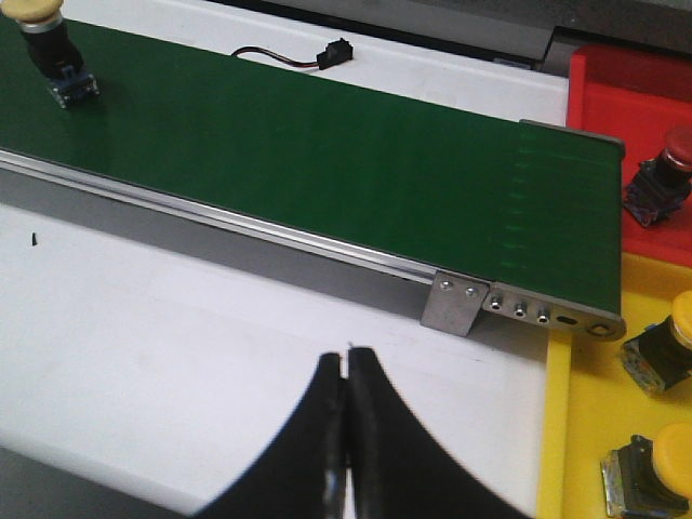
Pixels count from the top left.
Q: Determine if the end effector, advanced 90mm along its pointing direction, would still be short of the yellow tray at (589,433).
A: yes
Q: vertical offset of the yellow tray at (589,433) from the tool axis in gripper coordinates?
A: 6in down
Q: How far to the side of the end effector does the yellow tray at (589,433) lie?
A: 6in right
